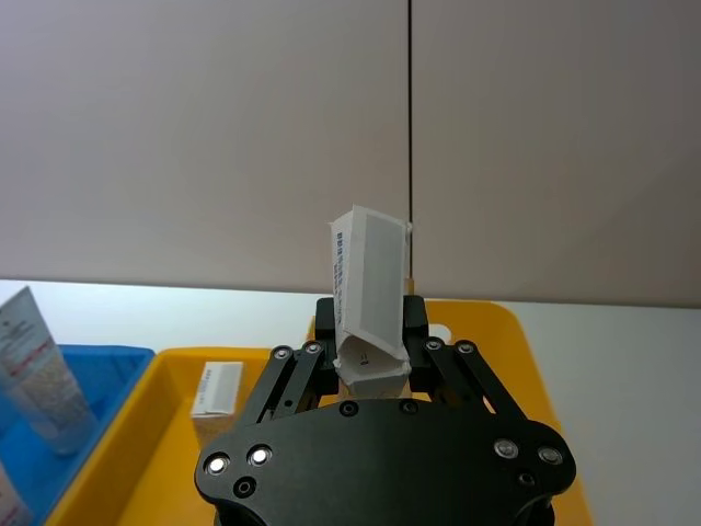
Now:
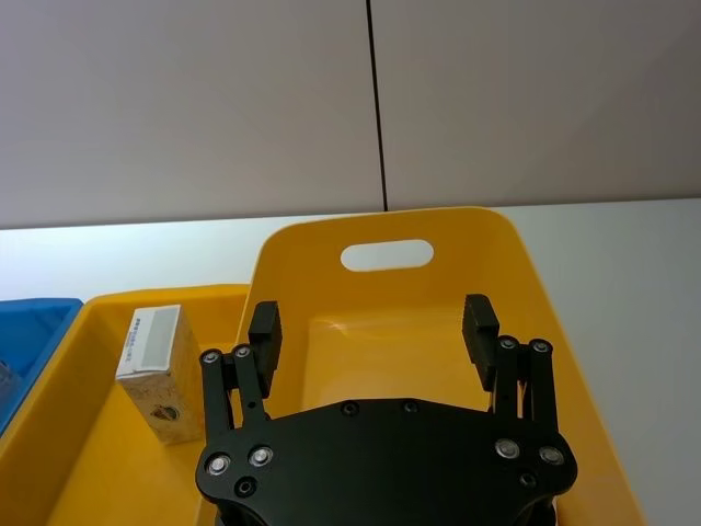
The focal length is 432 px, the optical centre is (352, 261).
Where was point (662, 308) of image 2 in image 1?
[653, 404]
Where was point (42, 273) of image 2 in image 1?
[110, 324]
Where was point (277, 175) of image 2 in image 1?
[320, 259]
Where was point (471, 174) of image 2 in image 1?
[487, 271]
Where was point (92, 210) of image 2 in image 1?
[157, 274]
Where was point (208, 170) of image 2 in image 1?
[263, 250]
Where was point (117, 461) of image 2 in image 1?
[169, 495]
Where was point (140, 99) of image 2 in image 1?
[218, 190]
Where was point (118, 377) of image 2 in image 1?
[193, 416]
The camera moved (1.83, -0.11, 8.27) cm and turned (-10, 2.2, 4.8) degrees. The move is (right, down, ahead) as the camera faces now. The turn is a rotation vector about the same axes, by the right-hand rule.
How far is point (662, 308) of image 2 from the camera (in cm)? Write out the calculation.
In image 1: (653, 404)
Lens distortion: small
Without the rotation = (653, 404) rotated by (10, -2.2, -4.8) degrees = (626, 299)
Parallax in x = 626 - 662 = -36 px
Pixels from centre = 626 - 352 = 274 px
Depth = (focal length · move right - pixels from centre · move ahead) / parallax = (432 · 1.83 - 274 · 8.27) / (-36) = (790.56 - 2265.98) / (-36) = -1475.42 / (-36) = 41.0 cm
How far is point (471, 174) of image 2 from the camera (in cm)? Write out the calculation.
In image 1: (487, 271)
Lens distortion: small
Without the rotation = (487, 271) rotated by (10, -2.2, -4.8) degrees = (468, 185)
Parallax in y = 185 - 174 = 11 px
Pixels from centre = 185 - 261 = -76 px
Depth = (focal length · move down - pixels from centre · move ahead) / parallax = (432 · (-0.11) - (-76) · 8.27) / 11 = (-47.52 - (-628.52)) / 11 = 581 / 11 = 52.8 cm
